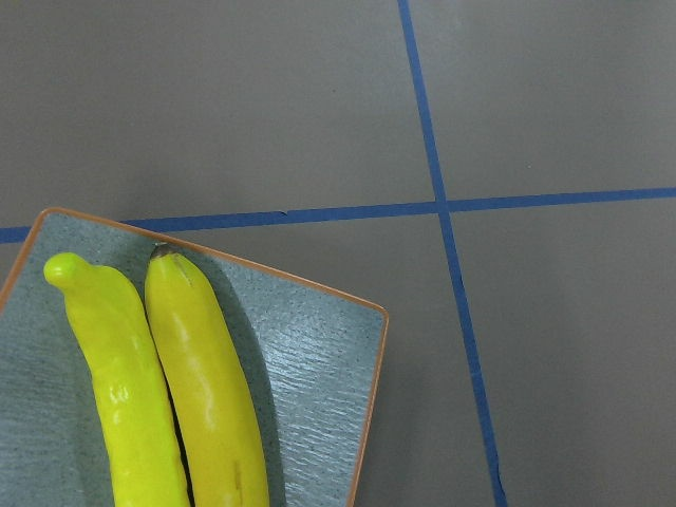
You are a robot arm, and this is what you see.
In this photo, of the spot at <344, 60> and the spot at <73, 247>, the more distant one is the spot at <344, 60>.
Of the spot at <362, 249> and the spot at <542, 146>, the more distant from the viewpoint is the spot at <542, 146>.
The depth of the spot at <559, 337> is 42 centimeters.
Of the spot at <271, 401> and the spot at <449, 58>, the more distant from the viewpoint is the spot at <449, 58>.
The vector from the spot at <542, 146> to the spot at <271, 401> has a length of 34 centimeters.
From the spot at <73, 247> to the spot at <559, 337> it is 38 centimeters.
